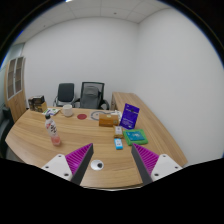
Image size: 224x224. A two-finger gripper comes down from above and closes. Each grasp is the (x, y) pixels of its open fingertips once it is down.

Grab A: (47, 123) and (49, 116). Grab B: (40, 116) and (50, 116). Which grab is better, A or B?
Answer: A

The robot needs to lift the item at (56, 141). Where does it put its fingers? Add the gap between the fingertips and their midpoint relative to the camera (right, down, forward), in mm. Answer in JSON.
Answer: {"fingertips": [[44, 121], [52, 117]], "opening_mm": 53, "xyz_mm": [-333, 41, 367]}

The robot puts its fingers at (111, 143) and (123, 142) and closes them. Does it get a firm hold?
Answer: Yes

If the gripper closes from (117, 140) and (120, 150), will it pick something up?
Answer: Yes

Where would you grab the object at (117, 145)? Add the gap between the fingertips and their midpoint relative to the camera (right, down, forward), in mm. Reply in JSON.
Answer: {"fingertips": [[113, 145], [122, 144]], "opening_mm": 64, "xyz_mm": [37, 213, 523]}

